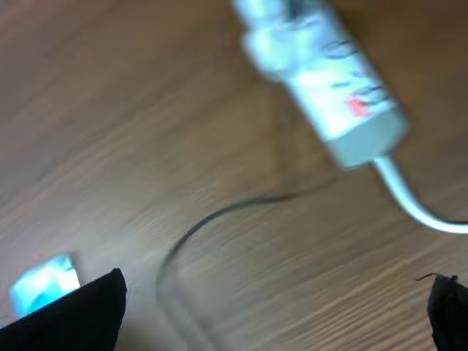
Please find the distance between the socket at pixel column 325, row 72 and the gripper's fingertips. 241 mm
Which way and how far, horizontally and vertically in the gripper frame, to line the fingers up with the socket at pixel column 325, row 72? 42 mm to the right, 36 mm up
